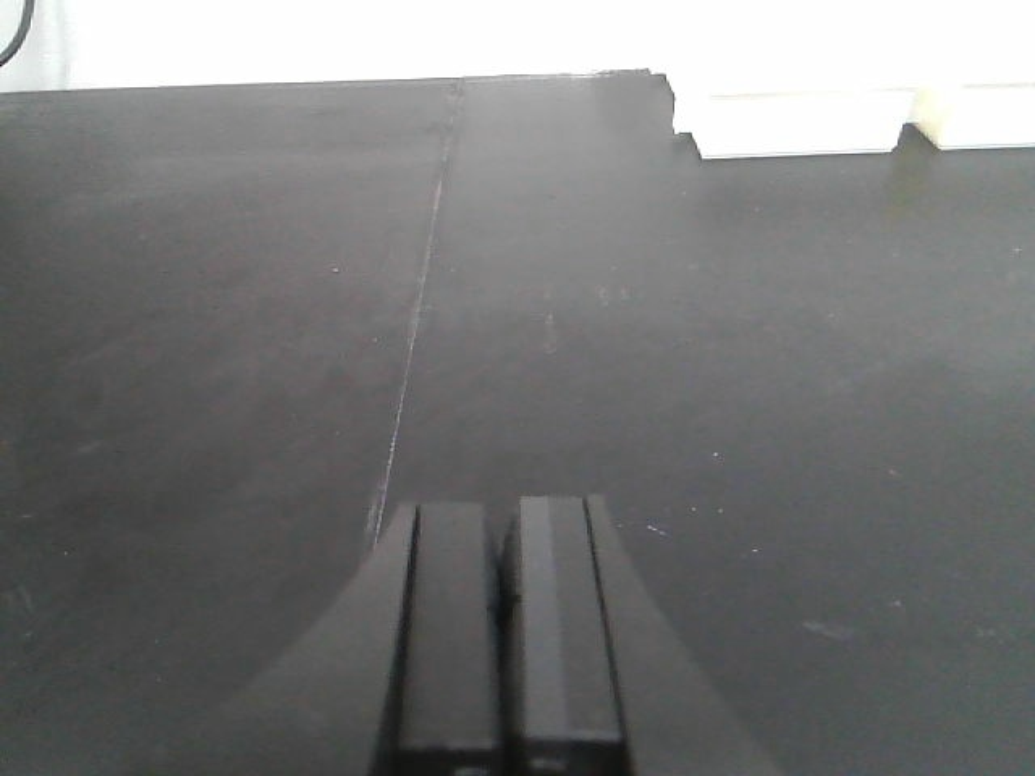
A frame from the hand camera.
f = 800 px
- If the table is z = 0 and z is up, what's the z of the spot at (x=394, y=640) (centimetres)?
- 15.9 centimeters
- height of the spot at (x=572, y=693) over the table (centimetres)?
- 15.7 centimeters
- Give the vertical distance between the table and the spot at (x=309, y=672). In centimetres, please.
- 16.0 centimeters
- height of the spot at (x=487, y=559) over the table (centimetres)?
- 14.9 centimeters
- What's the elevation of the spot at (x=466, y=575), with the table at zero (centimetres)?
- 15.1 centimeters
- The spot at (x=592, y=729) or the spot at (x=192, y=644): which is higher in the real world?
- the spot at (x=592, y=729)
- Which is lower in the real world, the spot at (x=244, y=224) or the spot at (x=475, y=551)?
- the spot at (x=244, y=224)
